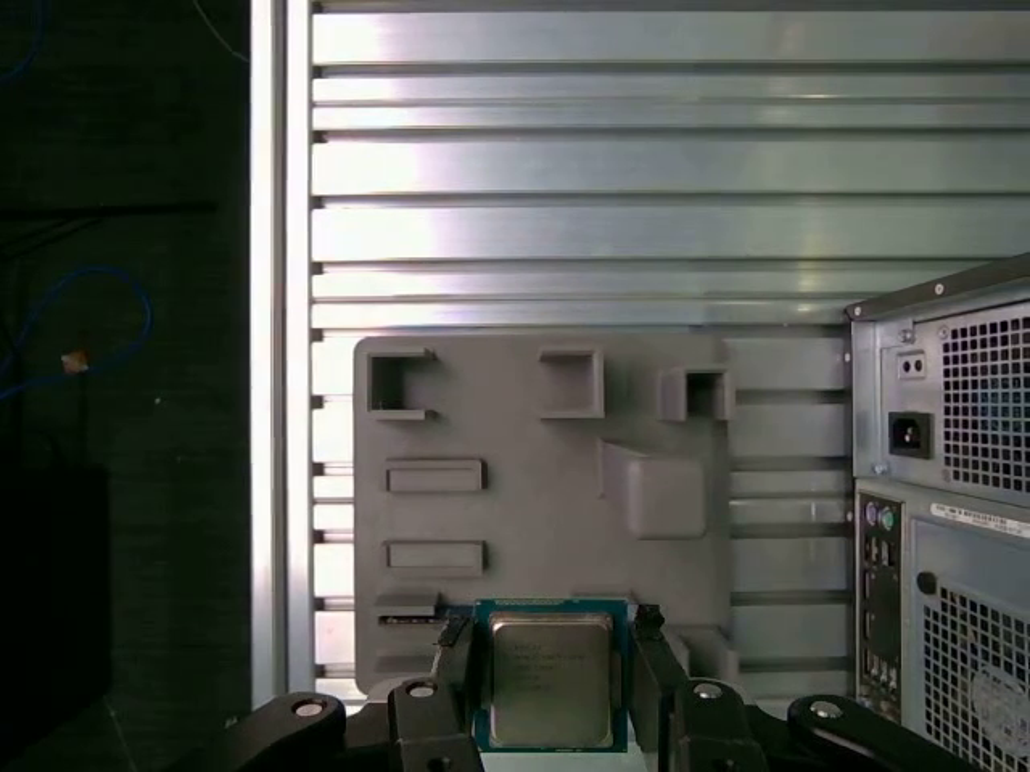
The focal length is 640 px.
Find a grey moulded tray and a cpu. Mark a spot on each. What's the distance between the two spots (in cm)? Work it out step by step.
Grey moulded tray: pixel (515, 425), depth ≈ 37.2 cm
Cpu: pixel (551, 681), depth ≈ 15.2 cm
Offset in the image plane ≈ 5.1 cm
Depth offset = 37.2 - 15.2 = 22.0 cm
Total distance = sqrt(offset in the image plane^2 + depth offset^2) = sqrt(5.1^2 + 22.0^2) = 22.6 cm
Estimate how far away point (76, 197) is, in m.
1.238
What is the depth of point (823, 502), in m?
0.378
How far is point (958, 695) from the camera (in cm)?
28.4
